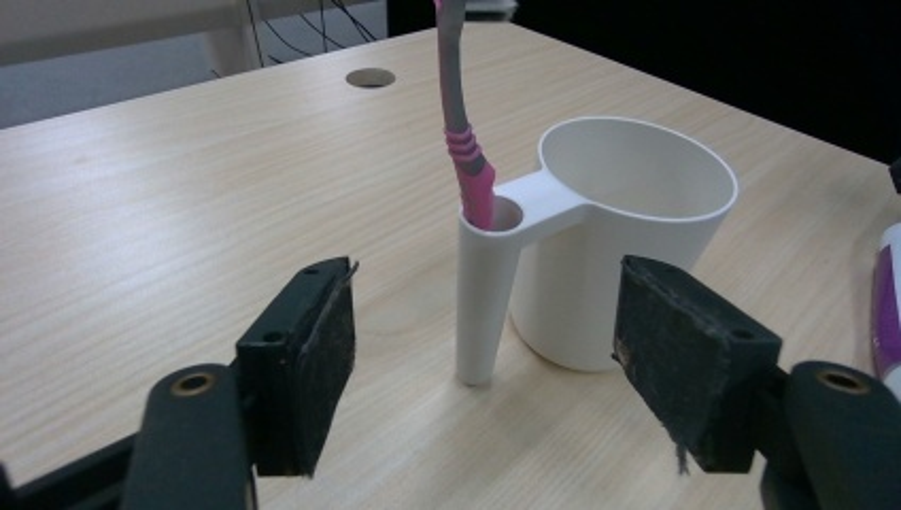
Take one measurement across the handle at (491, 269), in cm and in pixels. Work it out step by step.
True size ≈ 6.9 cm
Edge pixels: (457, 329), (547, 173)
Size in the image = √((547 − 457)² + (329 − 173)²) = 180 px
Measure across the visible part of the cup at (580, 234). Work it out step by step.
True size ≈ 14.1 cm
Edge pixels: (470, 384), (660, 127)
Size in the image = √((660 − 470)² + (384 − 127)²) = 320 px
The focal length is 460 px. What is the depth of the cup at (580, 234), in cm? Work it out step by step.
Depth = focal length × true size ÷ size in the image = 460 × 14.1 ÷ 320 = 20.3 cm
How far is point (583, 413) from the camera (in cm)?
20.7
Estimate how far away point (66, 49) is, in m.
1.222
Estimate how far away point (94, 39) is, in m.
1.246
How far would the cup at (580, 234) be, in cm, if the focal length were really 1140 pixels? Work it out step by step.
Depth = focal length × true size ÷ size in the image = 1140 × 14.1 ÷ 320 = 50.2 cm
